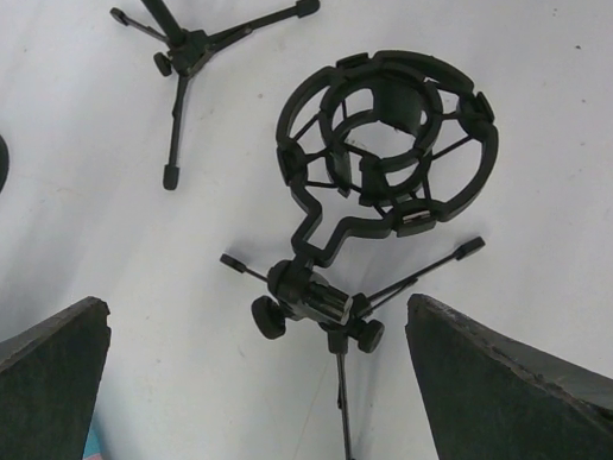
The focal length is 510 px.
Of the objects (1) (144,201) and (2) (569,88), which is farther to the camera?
(1) (144,201)

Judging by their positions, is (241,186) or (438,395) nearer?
(438,395)

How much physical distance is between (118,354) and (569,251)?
14.08 inches

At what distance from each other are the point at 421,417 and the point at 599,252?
6.61 inches

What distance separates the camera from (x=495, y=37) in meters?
0.431

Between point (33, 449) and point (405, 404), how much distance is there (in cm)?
31.0

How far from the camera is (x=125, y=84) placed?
0.494 metres

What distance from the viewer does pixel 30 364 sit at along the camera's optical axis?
3.63 inches

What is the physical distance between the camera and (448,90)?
237 millimetres

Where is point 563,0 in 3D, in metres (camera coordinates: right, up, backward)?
(0.202, 0.181, -0.428)

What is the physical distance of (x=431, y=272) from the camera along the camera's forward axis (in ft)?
1.275

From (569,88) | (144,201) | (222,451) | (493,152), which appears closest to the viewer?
(493,152)

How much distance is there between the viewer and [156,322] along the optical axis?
1.376ft

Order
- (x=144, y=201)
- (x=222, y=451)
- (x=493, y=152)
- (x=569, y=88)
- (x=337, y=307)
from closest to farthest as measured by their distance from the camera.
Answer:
1. (x=337, y=307)
2. (x=493, y=152)
3. (x=222, y=451)
4. (x=569, y=88)
5. (x=144, y=201)

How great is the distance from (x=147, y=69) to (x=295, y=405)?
34.4 centimetres

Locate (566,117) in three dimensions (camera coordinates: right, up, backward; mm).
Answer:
(192, 84, -401)

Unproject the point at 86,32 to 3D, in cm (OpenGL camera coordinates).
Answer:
(-23.3, 20.8, -52.4)

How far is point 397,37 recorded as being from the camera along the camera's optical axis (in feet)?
1.470

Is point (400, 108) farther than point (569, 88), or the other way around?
point (569, 88)

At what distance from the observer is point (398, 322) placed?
38.2 centimetres

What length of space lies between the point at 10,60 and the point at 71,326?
0.545 metres

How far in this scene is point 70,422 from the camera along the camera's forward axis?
0.112 m

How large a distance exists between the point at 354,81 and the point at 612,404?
18.5cm
